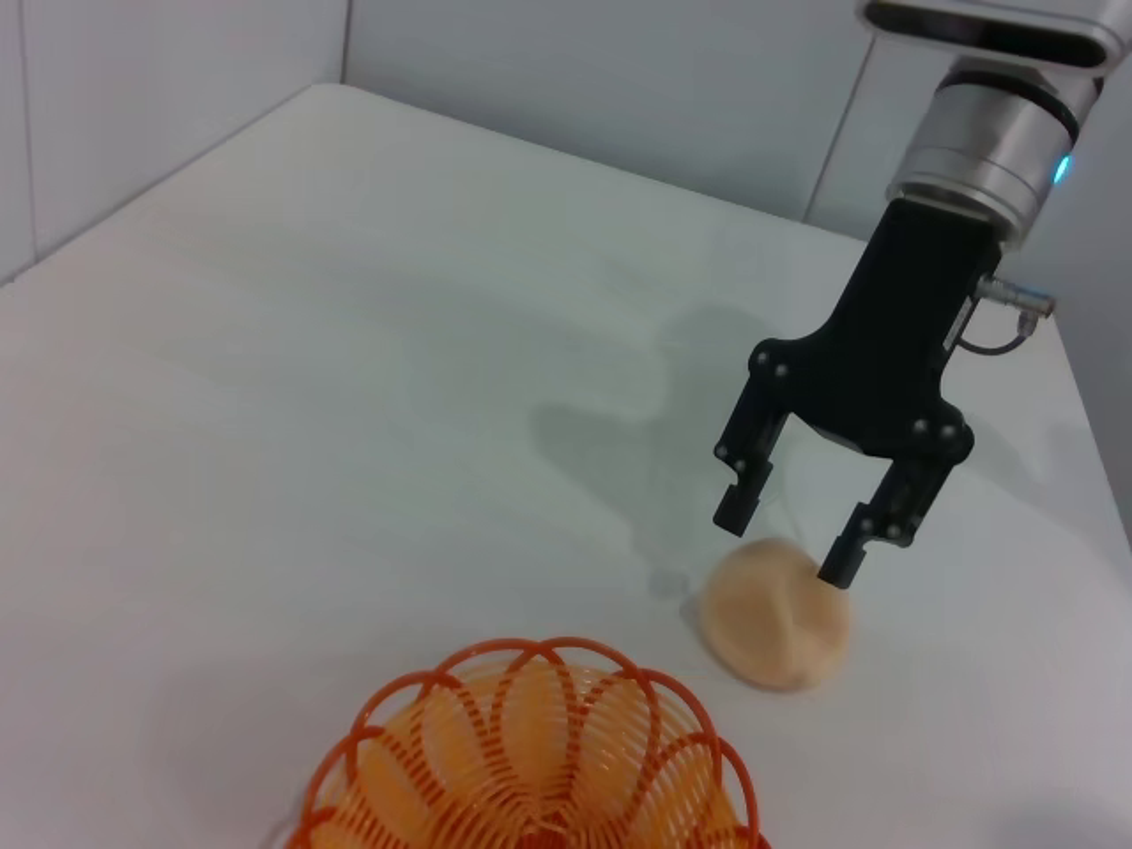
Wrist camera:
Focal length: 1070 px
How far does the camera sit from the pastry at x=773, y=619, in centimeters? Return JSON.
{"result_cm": 44}
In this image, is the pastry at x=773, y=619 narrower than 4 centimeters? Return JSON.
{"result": false}
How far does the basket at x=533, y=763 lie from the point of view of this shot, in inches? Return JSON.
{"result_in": 15}
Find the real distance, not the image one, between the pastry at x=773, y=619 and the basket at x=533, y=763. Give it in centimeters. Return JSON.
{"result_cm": 12}
